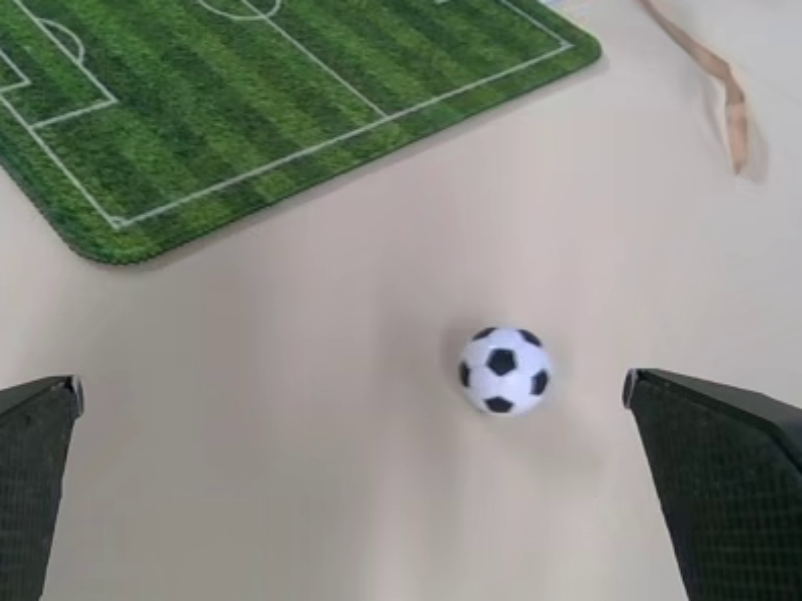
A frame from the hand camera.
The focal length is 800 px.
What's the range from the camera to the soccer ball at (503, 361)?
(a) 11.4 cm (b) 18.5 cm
(b)
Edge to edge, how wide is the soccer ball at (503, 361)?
2.1 cm
